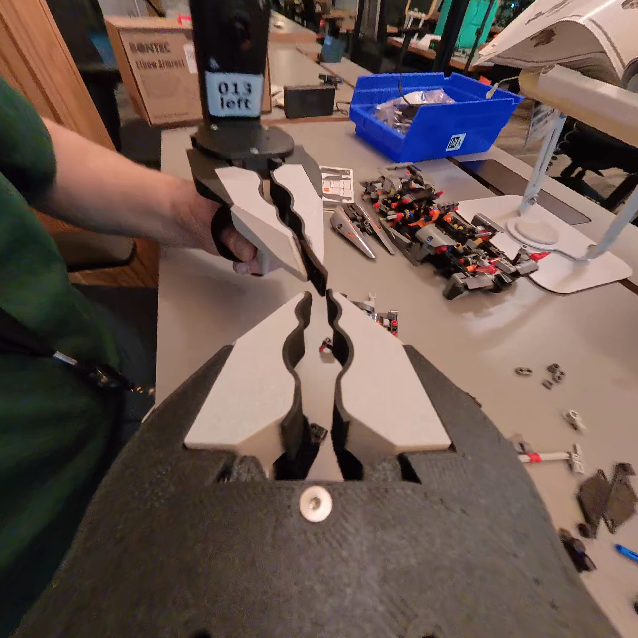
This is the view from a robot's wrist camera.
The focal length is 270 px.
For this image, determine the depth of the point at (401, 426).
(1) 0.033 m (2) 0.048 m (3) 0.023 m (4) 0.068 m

4

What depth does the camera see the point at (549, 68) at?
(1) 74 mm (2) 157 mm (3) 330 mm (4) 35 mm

3

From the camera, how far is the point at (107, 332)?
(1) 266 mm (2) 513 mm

1

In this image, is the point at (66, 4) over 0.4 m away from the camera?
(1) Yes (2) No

1

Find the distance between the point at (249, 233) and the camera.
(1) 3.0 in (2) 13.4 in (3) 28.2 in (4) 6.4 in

4

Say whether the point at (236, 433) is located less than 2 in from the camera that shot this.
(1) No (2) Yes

1

